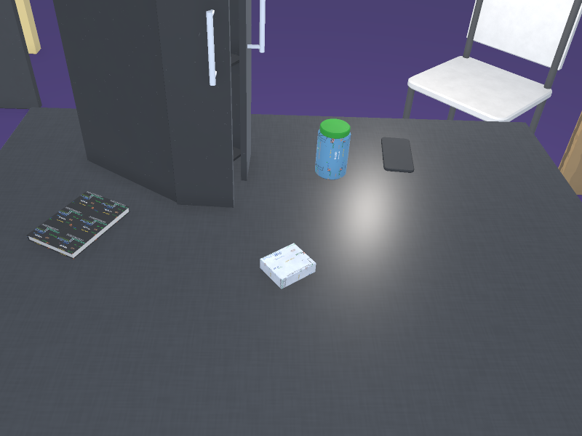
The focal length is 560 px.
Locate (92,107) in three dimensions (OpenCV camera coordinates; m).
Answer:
(-0.445, -0.247, 1.249)

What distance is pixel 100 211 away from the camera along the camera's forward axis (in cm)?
119.8

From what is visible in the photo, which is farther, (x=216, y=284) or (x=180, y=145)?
(x=180, y=145)

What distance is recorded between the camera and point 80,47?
116.1 centimetres

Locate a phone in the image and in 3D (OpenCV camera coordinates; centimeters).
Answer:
(396, 155), at (27.3, -16.2, 144.0)

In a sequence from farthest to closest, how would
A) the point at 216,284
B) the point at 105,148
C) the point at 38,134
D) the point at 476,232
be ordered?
the point at 38,134, the point at 105,148, the point at 476,232, the point at 216,284

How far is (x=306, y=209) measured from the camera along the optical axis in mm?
1258

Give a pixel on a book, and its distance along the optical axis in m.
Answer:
(78, 224), 1.160 m

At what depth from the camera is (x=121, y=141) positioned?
125.3 centimetres

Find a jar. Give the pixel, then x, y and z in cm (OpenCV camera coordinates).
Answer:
(332, 149), at (9.7, -15.9, 129.2)

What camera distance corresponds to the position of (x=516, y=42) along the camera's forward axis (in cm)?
225.1

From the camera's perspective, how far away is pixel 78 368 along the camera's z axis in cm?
90.4

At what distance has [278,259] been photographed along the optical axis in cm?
108.8

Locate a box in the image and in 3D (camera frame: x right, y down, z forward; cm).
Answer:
(287, 265), at (-0.6, 9.2, 107.6)

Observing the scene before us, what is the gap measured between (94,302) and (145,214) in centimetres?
26.2

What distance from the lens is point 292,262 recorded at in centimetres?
108.3

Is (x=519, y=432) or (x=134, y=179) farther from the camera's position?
(x=134, y=179)

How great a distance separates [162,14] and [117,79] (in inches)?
8.84

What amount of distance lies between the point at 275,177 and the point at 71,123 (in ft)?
1.96

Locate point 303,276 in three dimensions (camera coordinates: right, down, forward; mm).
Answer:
(25, 114, 1085)

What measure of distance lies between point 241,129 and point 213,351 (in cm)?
51.9
